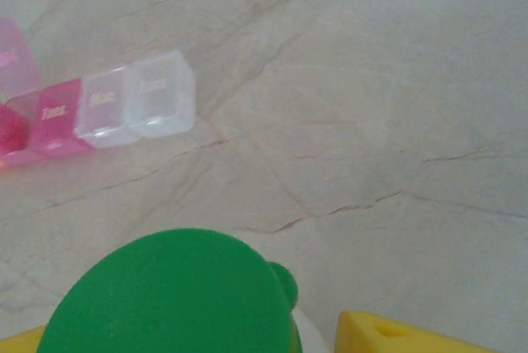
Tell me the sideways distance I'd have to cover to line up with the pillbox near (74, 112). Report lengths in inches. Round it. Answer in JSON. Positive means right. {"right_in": -3}
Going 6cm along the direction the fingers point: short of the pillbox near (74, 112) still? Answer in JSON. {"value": true}
